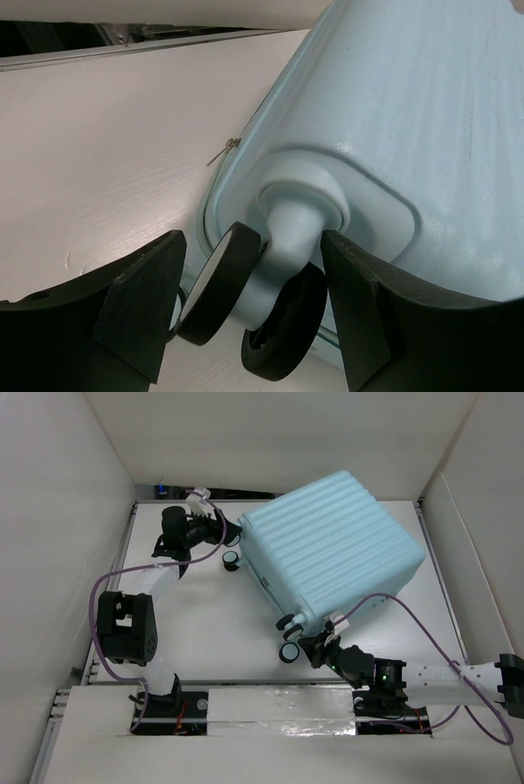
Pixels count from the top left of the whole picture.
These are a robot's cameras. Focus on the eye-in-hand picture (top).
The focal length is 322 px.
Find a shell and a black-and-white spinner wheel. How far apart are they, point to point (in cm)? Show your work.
Shell: at (409, 106), depth ≈ 17.3 cm
Black-and-white spinner wheel: at (221, 281), depth ≈ 12.3 cm
Difference across the image ≈ 12.6 cm
Depth difference = 17.3 - 12.3 = 5.0 cm
Distance = √(difference across the image² + depth difference²) = √(12.6² + 5.0²) = 13.6 cm
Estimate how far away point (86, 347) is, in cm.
6.8
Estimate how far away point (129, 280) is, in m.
0.088
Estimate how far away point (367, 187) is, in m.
0.140
